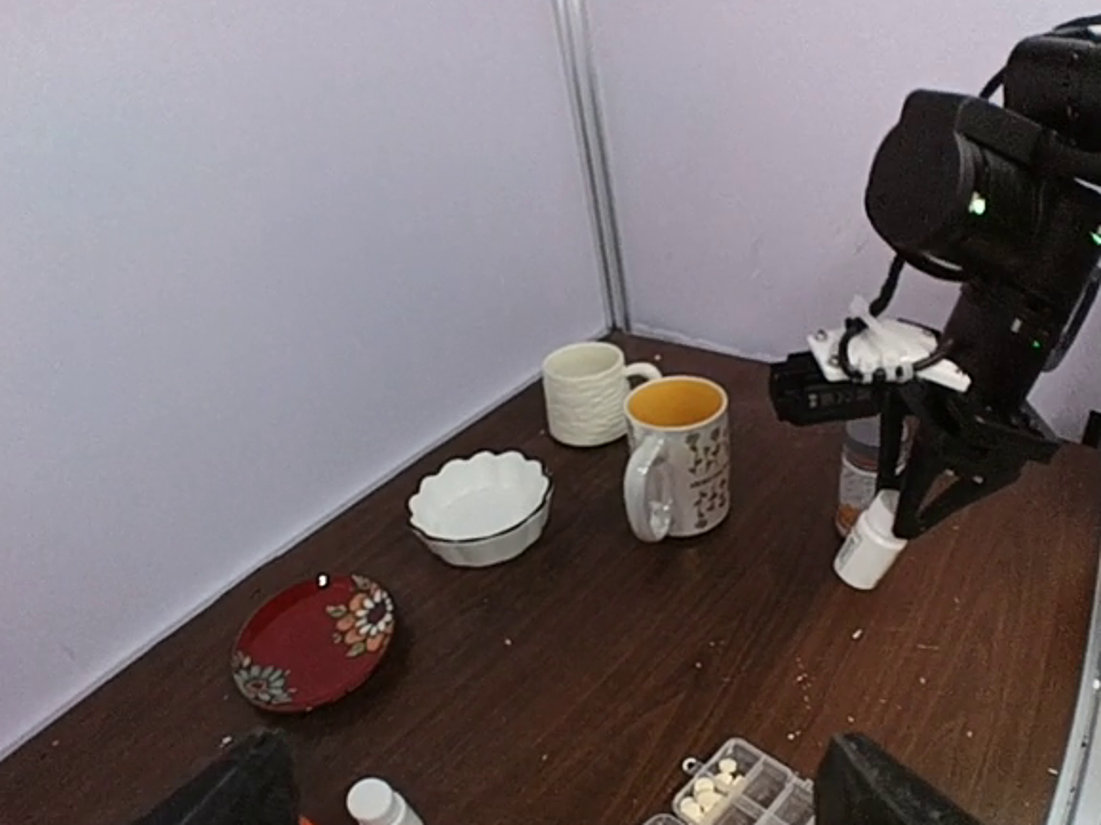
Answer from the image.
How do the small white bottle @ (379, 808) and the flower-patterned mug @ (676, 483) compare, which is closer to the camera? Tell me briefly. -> the small white bottle
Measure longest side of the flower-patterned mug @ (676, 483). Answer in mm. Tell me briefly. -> 138 mm end to end.
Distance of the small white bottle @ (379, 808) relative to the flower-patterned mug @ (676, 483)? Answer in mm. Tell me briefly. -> Best guess: 335 mm.
